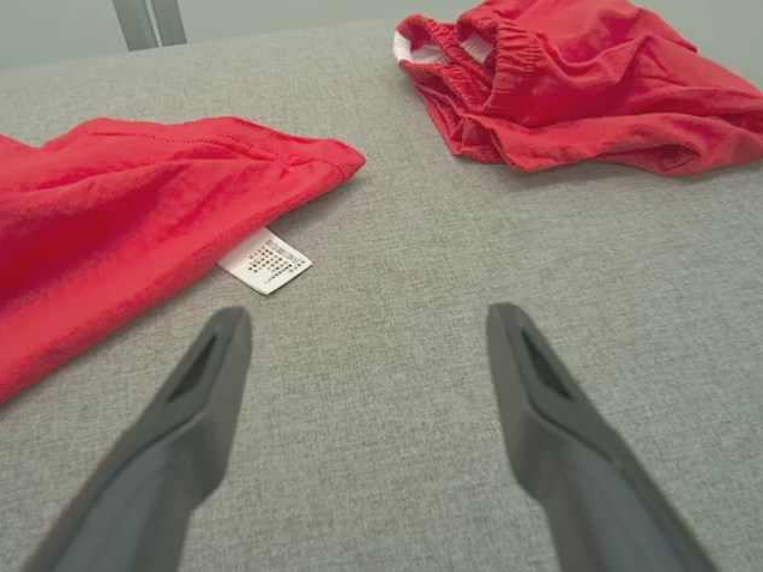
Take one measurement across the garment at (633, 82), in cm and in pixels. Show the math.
True size ≈ 17.4 cm
Endpoints: (408, 73), (755, 88)
Apparent size = sqrt((755 - 408)^2 + (88 - 73)^2) = 347 px
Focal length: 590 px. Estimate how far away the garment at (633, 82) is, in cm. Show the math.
Distance = focal length * true size / apparent size = 590 * 17.4 / 347 = 29.6 cm
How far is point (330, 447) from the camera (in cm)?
19.2
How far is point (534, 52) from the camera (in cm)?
27.1
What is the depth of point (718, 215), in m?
0.262
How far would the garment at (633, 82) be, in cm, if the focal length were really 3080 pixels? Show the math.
Distance = focal length * true size / apparent size = 3080 * 17.4 / 347 = 154.4 cm
